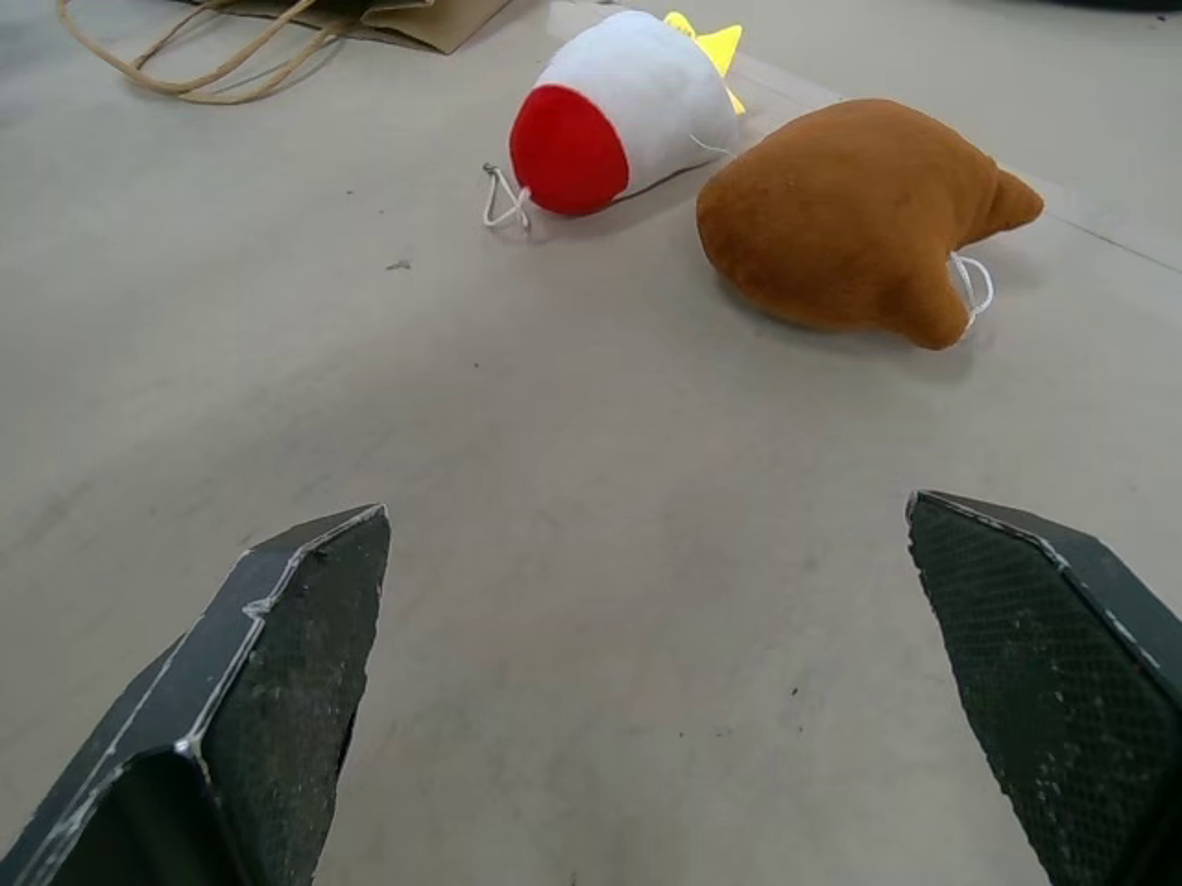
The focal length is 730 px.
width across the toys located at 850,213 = 0.095 meters
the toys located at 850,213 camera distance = 0.209 meters
